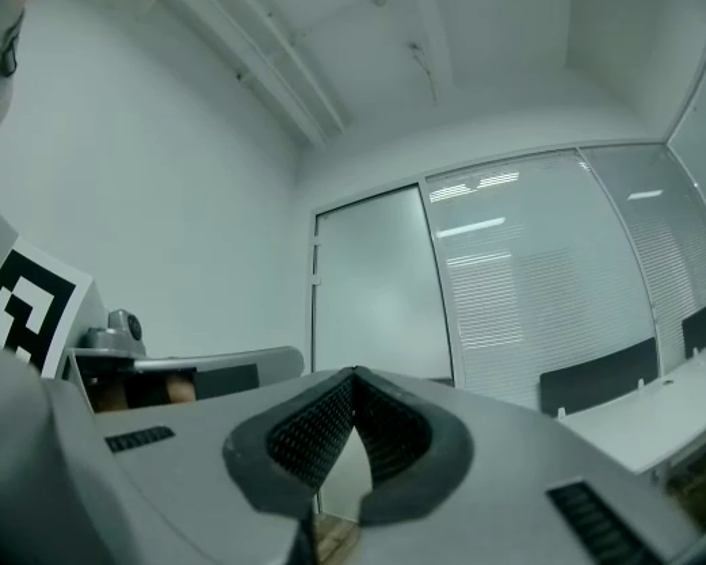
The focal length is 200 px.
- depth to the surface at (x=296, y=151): 198.7 centimeters
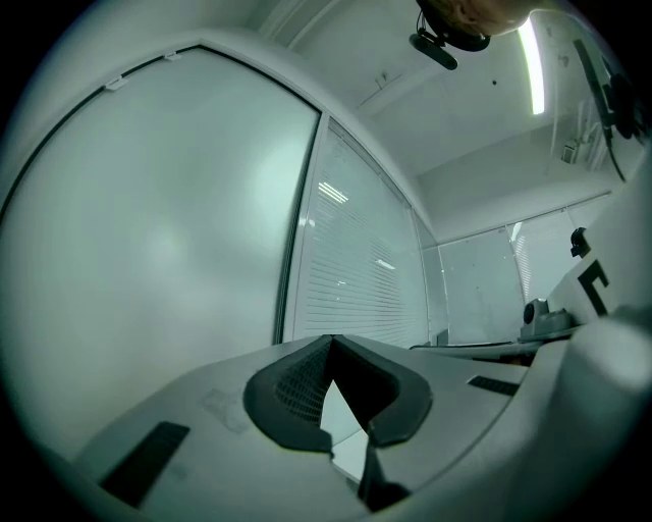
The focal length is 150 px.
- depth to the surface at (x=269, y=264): 38.9 centimeters
